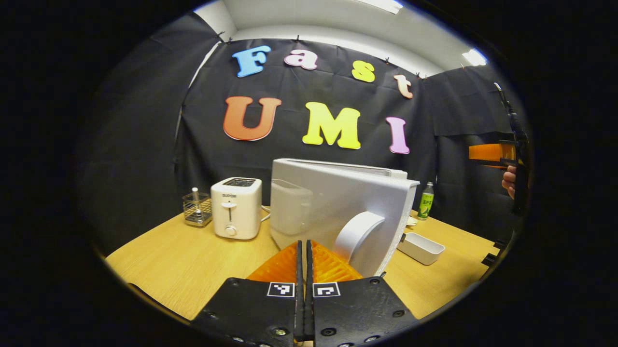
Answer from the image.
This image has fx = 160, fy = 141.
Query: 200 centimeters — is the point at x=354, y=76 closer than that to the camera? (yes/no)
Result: yes
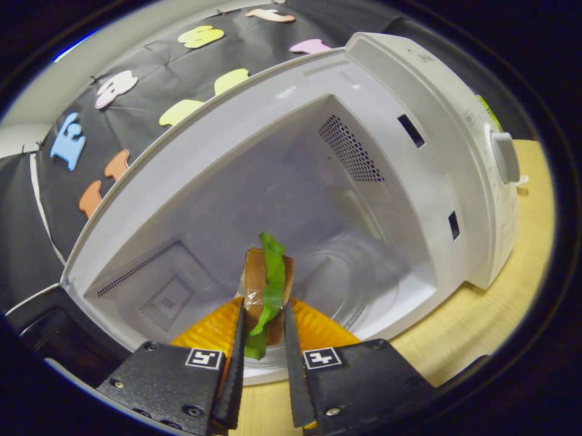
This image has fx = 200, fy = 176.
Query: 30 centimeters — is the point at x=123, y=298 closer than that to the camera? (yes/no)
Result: yes
